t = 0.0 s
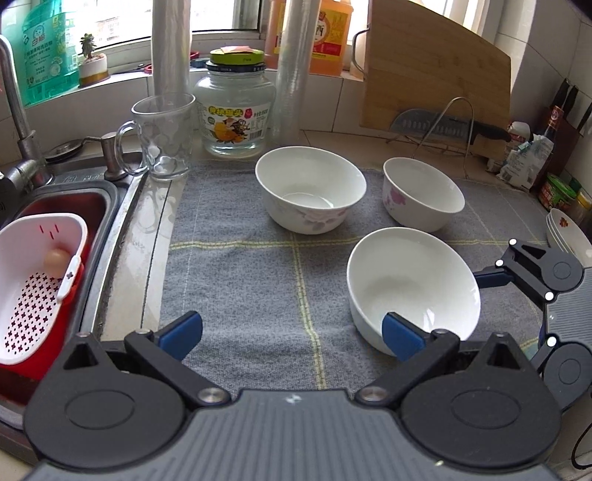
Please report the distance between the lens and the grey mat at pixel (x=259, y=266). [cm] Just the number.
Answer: 24.2
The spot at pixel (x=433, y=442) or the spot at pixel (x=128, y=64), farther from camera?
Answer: spot at pixel (x=128, y=64)
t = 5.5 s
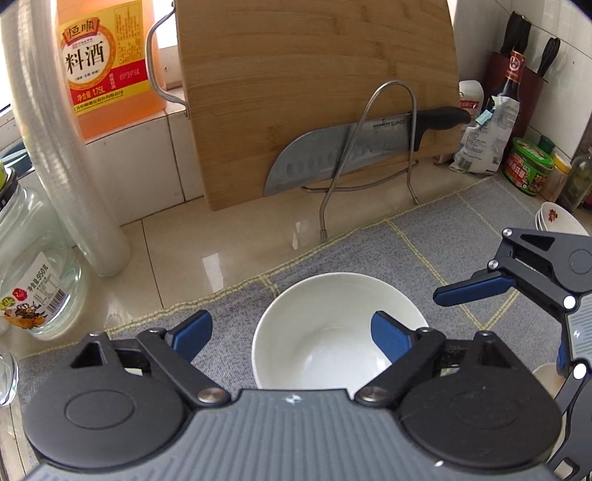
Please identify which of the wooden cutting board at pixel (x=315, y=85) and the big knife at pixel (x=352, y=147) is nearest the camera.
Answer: wooden cutting board
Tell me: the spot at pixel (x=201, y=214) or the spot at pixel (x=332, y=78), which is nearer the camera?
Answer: spot at pixel (x=332, y=78)
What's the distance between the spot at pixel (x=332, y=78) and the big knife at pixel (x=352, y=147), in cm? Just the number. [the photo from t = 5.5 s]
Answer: 6.5
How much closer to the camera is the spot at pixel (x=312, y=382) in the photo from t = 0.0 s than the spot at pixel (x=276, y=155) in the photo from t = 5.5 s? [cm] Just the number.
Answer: 3.1
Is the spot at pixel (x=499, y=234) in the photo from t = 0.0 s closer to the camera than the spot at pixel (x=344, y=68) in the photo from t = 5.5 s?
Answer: Nope.
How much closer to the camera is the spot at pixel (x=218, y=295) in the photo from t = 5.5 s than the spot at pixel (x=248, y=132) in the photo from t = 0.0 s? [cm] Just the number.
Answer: 12.4
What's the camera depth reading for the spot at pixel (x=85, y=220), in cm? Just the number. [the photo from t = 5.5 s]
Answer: 17.8
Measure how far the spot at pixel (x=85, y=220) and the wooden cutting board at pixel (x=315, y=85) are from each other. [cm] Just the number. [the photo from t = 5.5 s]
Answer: 21.9
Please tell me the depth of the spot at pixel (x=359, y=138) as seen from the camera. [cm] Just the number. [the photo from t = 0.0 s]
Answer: 47.0
